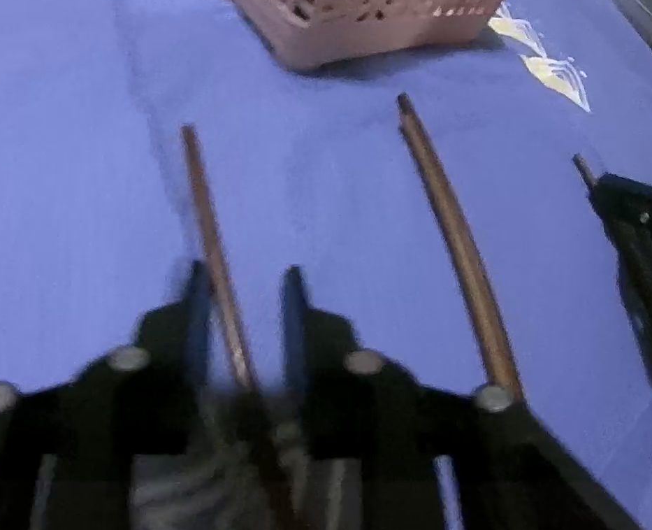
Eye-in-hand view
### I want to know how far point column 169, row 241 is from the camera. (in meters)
0.127 m

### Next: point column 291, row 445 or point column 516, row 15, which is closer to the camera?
point column 291, row 445

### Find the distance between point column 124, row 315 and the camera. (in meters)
0.114 m

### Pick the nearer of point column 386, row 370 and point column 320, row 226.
point column 386, row 370

